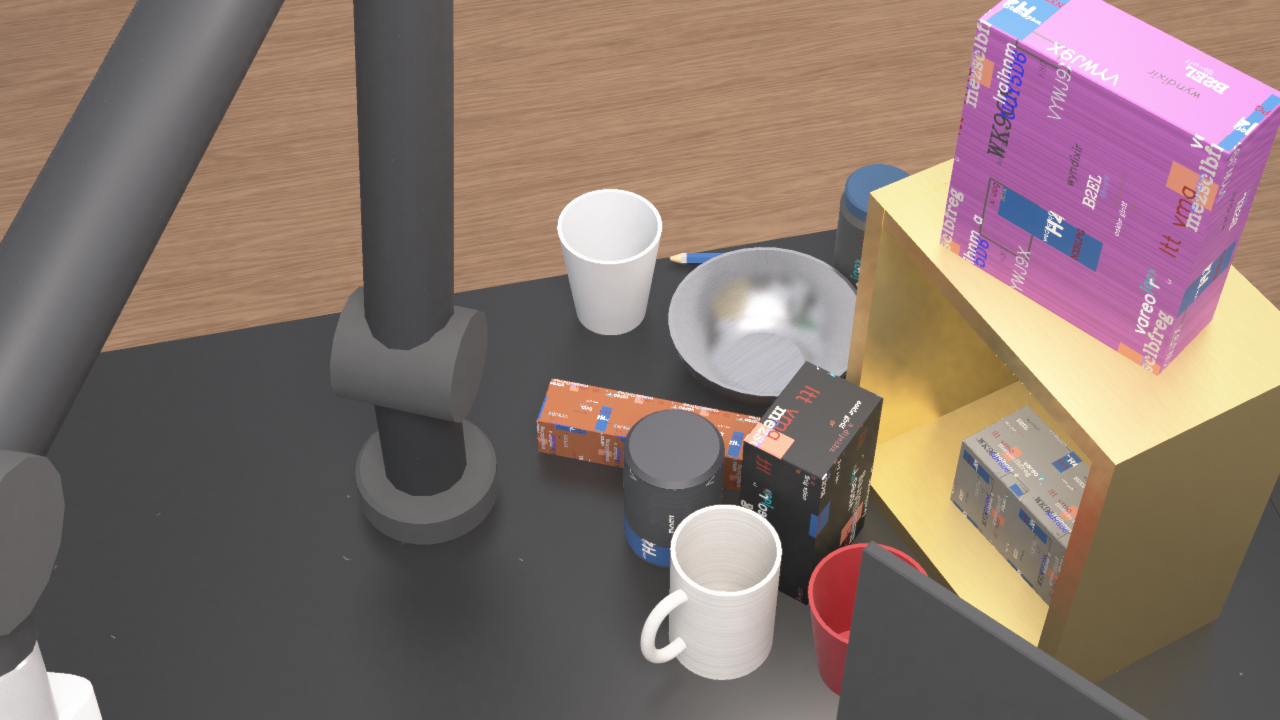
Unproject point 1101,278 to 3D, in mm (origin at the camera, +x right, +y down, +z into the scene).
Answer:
(284, -50, 1176)

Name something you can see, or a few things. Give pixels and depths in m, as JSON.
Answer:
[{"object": "mug", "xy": [715, 618], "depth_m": 1.328}, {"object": "box", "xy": [1106, 171], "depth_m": 1.121}]

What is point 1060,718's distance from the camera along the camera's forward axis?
93.9 cm

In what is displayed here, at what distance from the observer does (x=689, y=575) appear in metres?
1.402

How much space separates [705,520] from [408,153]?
1.115 ft

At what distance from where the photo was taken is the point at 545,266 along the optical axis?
292.3cm

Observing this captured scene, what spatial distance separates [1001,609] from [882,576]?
468 mm

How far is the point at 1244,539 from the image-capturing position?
4.398ft

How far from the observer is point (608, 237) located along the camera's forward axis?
1.606 m

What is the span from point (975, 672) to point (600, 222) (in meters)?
0.715

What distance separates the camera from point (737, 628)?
1339 mm

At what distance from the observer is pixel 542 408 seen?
4.925 feet

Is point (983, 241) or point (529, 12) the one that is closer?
point (983, 241)

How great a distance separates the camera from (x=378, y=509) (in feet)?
4.752

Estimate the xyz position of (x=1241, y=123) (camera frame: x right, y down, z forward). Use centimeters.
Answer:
(33.5, -13.2, 106.3)

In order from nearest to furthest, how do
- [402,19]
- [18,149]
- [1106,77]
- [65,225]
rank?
[65,225] < [1106,77] < [402,19] < [18,149]

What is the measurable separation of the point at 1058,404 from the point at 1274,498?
1.032 m

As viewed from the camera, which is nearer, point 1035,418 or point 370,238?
point 370,238
